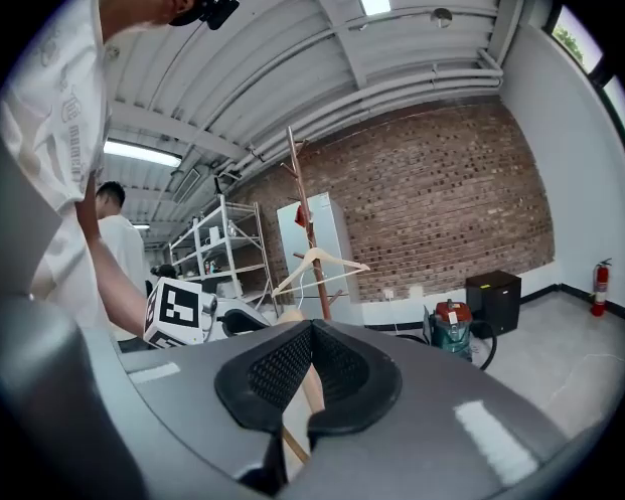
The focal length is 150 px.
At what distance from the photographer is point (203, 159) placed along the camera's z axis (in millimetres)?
1911

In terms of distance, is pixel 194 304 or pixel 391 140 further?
pixel 391 140

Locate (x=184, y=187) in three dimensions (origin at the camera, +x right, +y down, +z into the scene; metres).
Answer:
(-2.252, -1.081, 2.088)

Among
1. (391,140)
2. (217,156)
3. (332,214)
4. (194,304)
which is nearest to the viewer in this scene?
(194,304)

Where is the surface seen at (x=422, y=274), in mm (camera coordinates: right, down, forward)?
(1131, 257, 1366)

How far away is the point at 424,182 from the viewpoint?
1.275m

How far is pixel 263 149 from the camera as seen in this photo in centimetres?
169.4

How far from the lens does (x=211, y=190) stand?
247.8cm

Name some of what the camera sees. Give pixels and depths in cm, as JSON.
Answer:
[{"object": "stand", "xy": [302, 204], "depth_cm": 65.6}]

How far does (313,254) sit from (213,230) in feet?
6.536

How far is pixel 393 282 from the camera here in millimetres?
1510

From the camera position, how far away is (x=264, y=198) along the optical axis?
221.2 centimetres

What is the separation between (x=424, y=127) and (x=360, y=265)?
1.833 m

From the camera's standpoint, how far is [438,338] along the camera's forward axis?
913 millimetres

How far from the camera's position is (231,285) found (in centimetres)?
188.5

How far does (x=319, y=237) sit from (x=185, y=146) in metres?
2.257

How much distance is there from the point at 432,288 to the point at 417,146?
1.524 m

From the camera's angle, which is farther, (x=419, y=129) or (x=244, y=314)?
(x=419, y=129)
